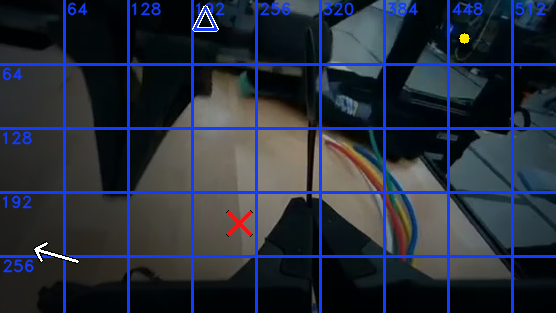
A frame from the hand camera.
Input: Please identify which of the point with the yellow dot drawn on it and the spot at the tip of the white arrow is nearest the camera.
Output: The spot at the tip of the white arrow is closer to the camera.
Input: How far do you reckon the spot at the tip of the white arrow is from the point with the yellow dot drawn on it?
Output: roughly 517.0 cm
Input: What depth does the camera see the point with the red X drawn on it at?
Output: 24.3 cm, roughly.
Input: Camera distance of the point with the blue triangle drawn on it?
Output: I'd say 16.5 cm.
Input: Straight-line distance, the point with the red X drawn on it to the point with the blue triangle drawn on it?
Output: I get 14.3 cm.
